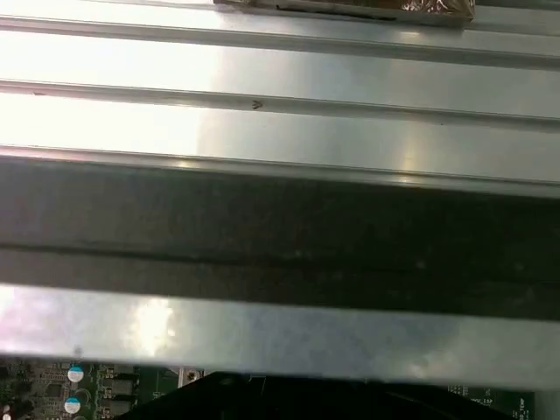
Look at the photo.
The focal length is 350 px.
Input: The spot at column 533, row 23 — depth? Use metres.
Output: About 0.217 meters
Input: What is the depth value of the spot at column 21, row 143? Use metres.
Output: About 0.208 meters
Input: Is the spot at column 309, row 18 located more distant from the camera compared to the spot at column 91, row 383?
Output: Yes
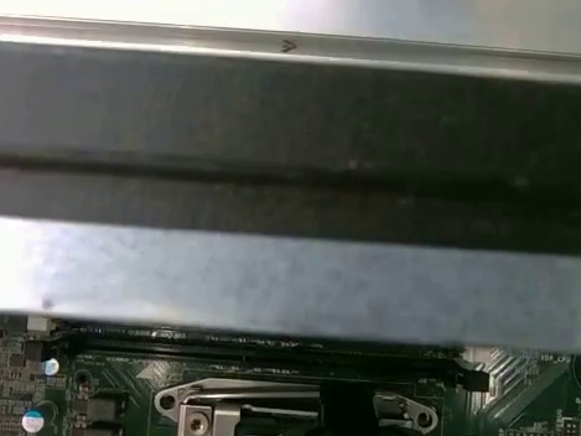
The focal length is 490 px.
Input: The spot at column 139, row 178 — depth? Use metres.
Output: About 0.093 meters
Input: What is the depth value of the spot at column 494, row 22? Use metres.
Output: About 0.209 meters
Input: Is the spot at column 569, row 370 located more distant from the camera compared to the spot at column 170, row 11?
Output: No
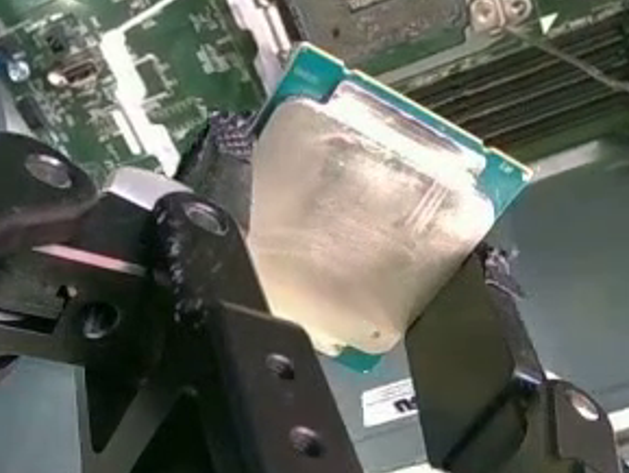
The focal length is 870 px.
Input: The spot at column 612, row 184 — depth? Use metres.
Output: About 0.328 meters
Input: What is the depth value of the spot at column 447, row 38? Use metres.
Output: About 0.321 meters
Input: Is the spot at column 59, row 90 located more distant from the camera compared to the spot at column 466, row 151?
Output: Yes
